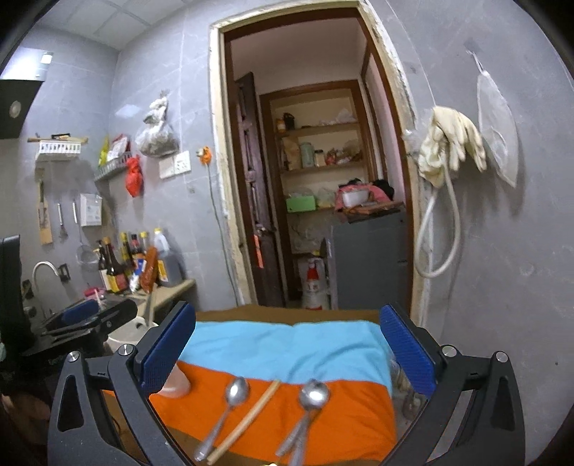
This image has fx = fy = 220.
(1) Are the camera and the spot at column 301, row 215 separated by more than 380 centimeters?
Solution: no
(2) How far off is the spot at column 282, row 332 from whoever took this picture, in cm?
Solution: It's roughly 43 centimeters from the lens.
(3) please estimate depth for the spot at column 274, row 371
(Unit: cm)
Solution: It's about 34 centimeters away.
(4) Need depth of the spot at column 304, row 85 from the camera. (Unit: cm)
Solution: I'd say 170 centimeters.
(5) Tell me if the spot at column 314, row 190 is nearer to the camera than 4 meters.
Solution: yes
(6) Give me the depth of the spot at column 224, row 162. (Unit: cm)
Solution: 78 centimeters or so.
